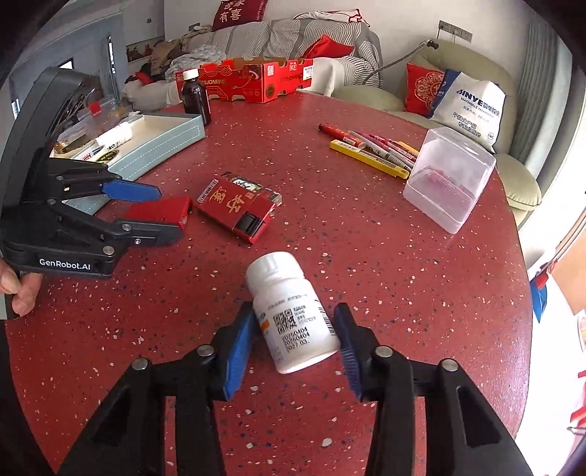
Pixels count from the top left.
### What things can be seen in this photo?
White bottle, red boxes, pens, clear plastic container, dark bottle, cushions, grippers

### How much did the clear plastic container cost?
I can't tell what the container cost from a photo.

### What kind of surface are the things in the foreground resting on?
A dark red speckled tabletop

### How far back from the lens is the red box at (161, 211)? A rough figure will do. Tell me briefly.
I'd estimate 16 cm.

